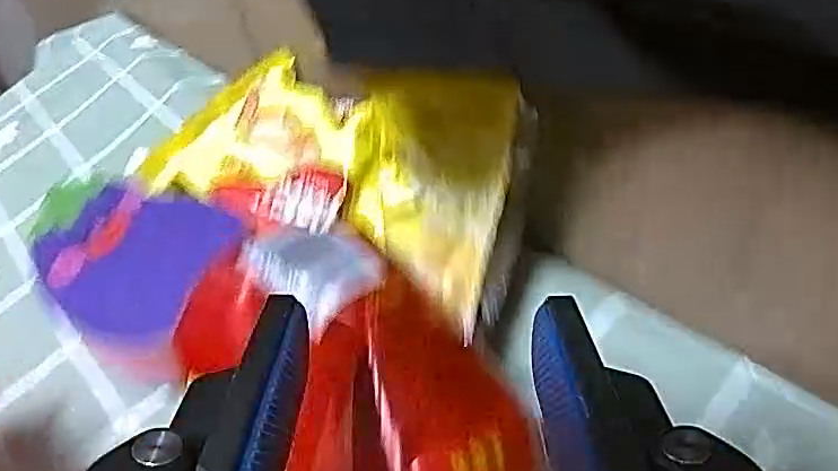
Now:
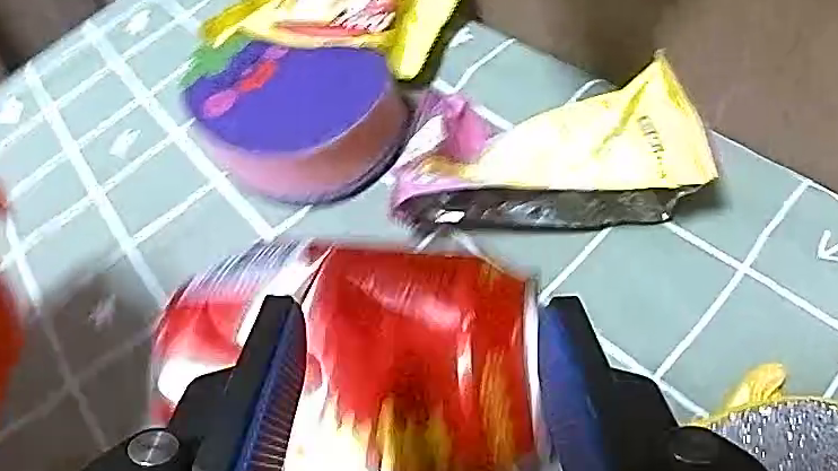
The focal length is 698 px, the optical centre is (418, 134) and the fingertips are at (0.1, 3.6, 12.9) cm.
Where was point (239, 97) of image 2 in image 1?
[87, 261]
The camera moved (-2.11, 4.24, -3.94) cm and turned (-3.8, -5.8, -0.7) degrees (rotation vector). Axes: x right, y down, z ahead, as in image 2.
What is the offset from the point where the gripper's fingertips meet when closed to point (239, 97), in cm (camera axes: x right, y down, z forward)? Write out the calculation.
In image 1: (87, 261)
Lens distortion: too large to triangulate
Estimated depth ≈ 28.0 cm
Right of the camera = (x − centre x) × depth / focal length = (239 − 418) × 28.0 / 698 = -7.2 cm
Down from the camera = (y − centre y) × depth / focal length = (97 − 134) × 28.0 / 698 = -1.5 cm
Offset = (right, down, depth) − fingertips = (-7.2, -1.5, 28.0) − (0.1, 3.6, 12.9) = (-7.3, -5.1, 15.1) cm
Between the fingers? no
